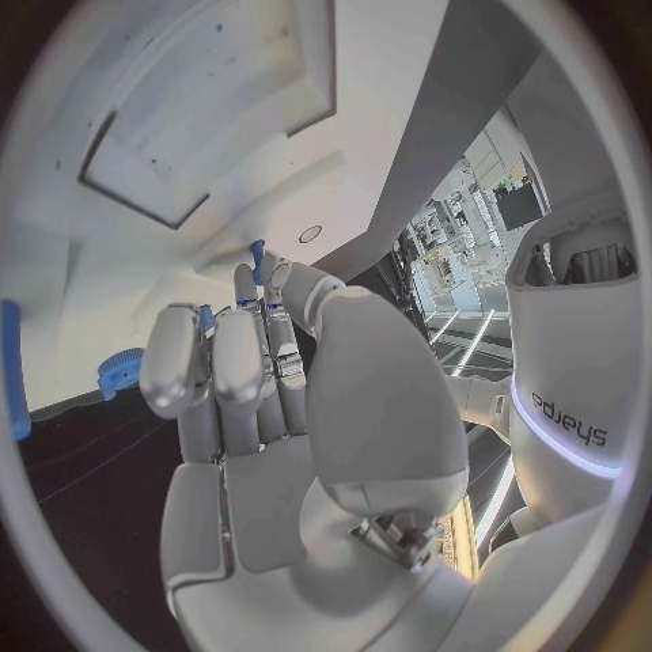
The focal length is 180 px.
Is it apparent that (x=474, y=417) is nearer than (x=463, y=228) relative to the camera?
Yes

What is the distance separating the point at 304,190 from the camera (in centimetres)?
10.0

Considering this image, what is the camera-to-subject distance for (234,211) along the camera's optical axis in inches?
3.21

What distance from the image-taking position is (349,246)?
0.28m

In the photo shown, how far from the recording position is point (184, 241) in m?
0.08

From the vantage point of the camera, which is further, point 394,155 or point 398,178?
point 398,178

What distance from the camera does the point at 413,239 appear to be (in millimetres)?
2536

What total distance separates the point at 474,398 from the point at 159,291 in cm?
55.7

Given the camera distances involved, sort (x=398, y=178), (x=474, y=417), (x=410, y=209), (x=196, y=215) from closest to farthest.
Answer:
(x=196, y=215)
(x=398, y=178)
(x=410, y=209)
(x=474, y=417)

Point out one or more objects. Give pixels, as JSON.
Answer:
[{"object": "gear", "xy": [122, 368]}]

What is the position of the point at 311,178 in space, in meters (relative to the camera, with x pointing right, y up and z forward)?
(-0.005, 0.069, 0.094)

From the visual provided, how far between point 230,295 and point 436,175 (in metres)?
0.28

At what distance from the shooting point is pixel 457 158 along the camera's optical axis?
0.508ft

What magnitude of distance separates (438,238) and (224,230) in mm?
3729

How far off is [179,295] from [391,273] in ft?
2.41

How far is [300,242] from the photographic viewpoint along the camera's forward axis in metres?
0.16

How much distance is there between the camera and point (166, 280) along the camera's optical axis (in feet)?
0.29

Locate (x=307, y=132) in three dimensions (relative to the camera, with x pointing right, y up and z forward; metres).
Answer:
(-0.005, 0.068, 0.064)
